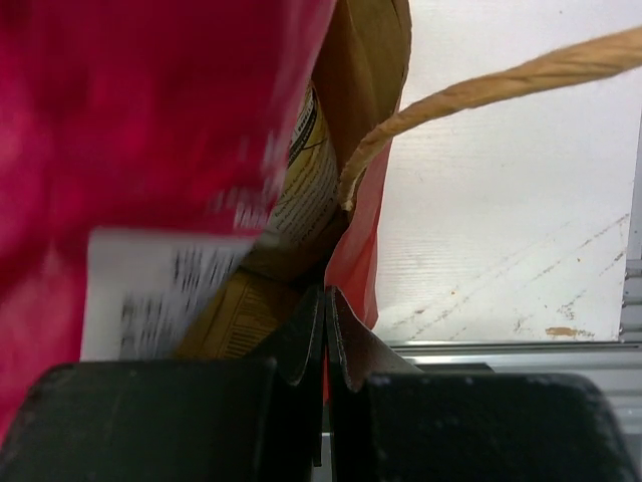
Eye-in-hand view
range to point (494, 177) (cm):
38.0
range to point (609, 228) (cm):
38.4
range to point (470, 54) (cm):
36.4
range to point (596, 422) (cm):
3.1
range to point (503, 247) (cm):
39.0
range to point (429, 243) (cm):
39.2
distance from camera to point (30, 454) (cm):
2.9
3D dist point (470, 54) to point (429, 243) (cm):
18.0
